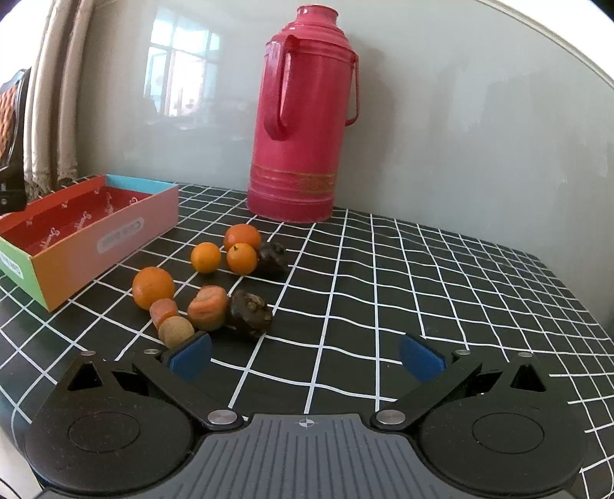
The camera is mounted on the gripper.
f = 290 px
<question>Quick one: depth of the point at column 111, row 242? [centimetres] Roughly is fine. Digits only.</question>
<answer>25</answer>
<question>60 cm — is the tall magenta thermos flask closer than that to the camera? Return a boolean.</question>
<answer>True</answer>
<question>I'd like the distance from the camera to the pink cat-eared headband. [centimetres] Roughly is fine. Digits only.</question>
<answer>Not in view.</answer>
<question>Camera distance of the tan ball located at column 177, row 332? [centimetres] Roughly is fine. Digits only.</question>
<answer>18</answer>
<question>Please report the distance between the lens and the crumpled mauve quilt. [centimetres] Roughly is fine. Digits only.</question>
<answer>No crumpled mauve quilt in this image.</answer>
